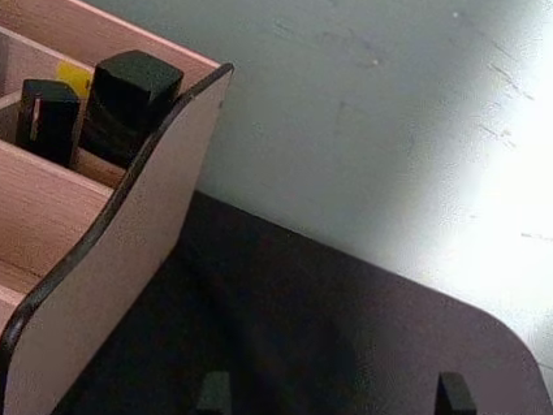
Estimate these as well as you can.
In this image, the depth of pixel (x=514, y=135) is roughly 0.38 m.
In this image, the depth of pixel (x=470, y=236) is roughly 0.42 m.
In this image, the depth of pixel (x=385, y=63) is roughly 0.37 m.
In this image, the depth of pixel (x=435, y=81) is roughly 0.37 m.
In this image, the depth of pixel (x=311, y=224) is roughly 0.45 m.
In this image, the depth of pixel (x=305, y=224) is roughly 0.45 m.
